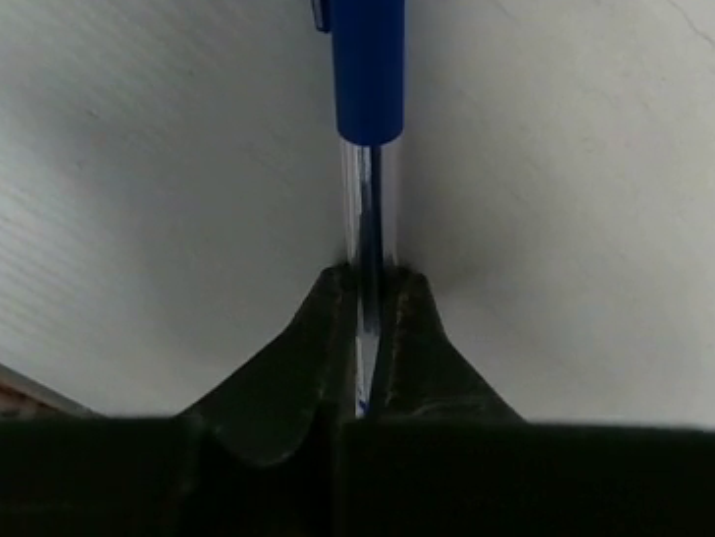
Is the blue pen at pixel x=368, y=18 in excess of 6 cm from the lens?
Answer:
Yes
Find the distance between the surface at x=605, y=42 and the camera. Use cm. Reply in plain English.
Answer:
The surface at x=605, y=42 sits about 10.9 cm away.
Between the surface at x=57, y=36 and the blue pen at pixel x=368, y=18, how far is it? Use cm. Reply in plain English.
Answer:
Around 4.8 cm, point to point.
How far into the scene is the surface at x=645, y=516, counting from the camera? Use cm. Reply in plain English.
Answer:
It's roughly 3.1 cm from the lens.
